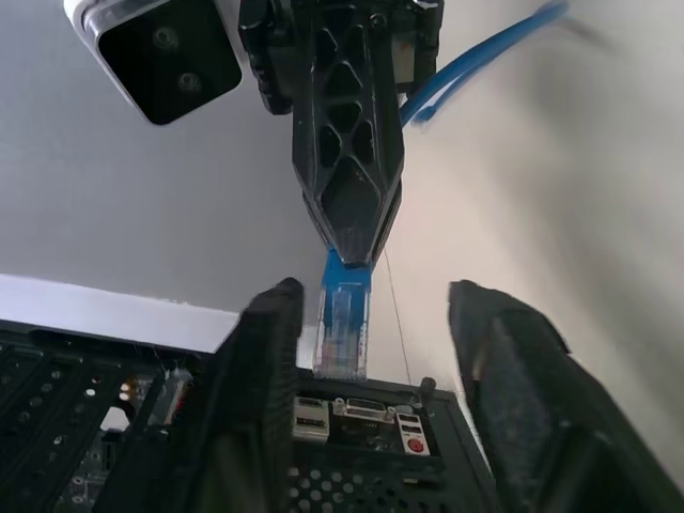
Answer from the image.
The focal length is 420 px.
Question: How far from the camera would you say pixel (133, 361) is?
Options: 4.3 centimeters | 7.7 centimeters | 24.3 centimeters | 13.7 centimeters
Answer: 24.3 centimeters

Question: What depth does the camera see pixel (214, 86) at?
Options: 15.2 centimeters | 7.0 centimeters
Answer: 15.2 centimeters

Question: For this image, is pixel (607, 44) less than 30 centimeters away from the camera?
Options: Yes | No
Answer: Yes

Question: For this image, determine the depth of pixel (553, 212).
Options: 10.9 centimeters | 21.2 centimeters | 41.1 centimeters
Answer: 21.2 centimeters

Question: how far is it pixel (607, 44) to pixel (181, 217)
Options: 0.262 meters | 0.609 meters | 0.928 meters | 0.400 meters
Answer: 0.609 meters

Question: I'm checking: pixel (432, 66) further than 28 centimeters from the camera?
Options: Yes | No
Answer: No

